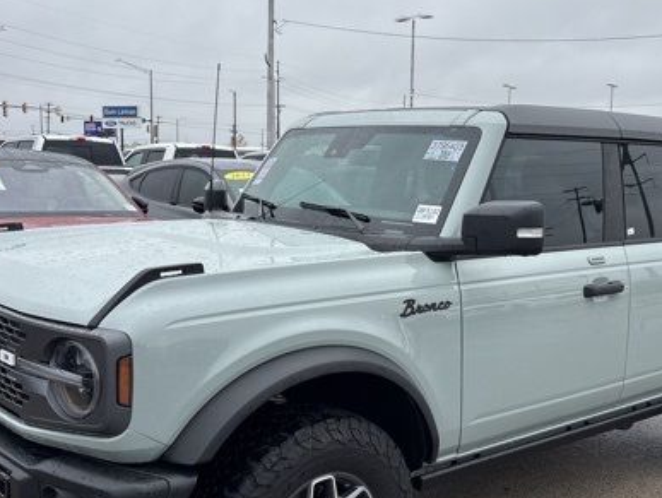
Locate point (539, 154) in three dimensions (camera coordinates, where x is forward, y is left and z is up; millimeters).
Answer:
(3685, -898, 404)

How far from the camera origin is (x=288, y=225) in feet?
12.4

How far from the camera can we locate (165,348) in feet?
8.12

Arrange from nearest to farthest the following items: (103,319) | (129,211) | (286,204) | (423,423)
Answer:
1. (103,319)
2. (423,423)
3. (286,204)
4. (129,211)

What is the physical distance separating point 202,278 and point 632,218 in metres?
2.32

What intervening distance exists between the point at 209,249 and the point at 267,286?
0.45m

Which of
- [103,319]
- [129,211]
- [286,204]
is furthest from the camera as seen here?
[129,211]

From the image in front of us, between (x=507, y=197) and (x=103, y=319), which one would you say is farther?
(x=507, y=197)

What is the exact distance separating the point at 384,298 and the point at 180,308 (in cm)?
77

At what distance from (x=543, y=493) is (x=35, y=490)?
8.94 ft

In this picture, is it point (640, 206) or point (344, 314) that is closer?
point (344, 314)

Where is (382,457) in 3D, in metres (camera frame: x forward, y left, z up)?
(2.90, -0.18, -0.71)

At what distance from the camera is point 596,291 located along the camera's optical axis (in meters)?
3.67

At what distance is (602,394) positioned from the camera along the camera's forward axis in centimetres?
385

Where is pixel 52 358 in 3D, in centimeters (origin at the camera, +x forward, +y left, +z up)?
(262, 84, -33)

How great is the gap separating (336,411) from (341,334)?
0.90 ft

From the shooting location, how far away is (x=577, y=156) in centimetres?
387

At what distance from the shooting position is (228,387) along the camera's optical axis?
103 inches

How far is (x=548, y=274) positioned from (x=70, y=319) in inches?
75.8

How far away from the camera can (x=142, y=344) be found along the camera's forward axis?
2438mm

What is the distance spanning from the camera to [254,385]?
2612 mm

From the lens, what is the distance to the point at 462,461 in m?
3.34

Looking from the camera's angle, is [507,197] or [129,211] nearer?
[507,197]
